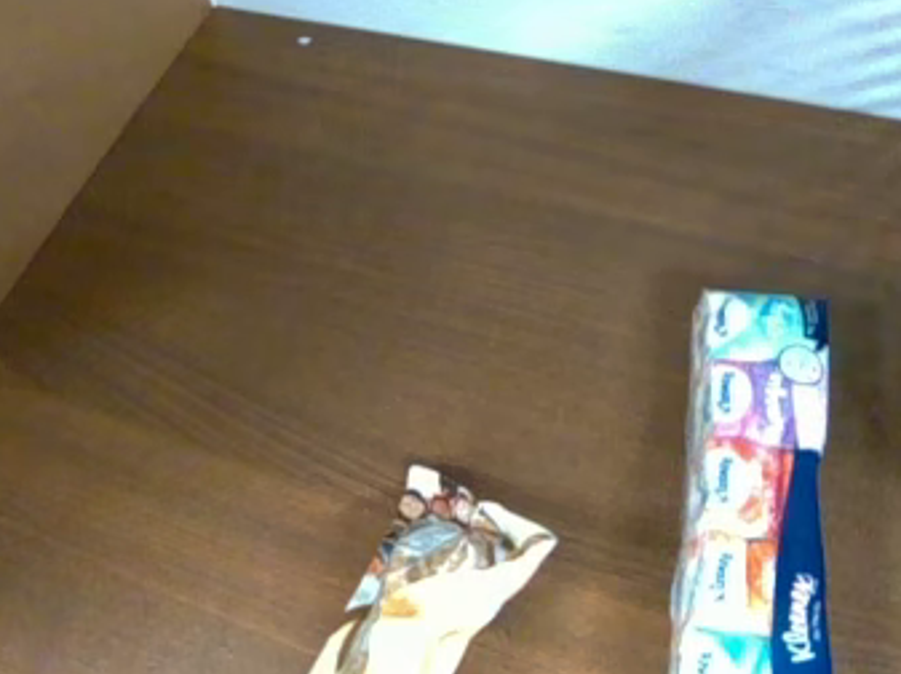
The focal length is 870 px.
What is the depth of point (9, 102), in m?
0.646
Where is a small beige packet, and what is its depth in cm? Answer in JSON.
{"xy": [399, 621], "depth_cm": 46.4}
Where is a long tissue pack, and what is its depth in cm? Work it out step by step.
Pixel: (752, 528)
Endpoints: (682, 520), (821, 529)
Apparent size = sqrt((821 - 682)^2 + (529 - 520)^2) = 139 px
True size ≈ 7.0 cm
Distance from the camera = focal length * true size / apparent size = 870 * 7.0 / 139 = 43.8 cm
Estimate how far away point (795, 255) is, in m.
0.602
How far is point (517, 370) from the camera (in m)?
0.593
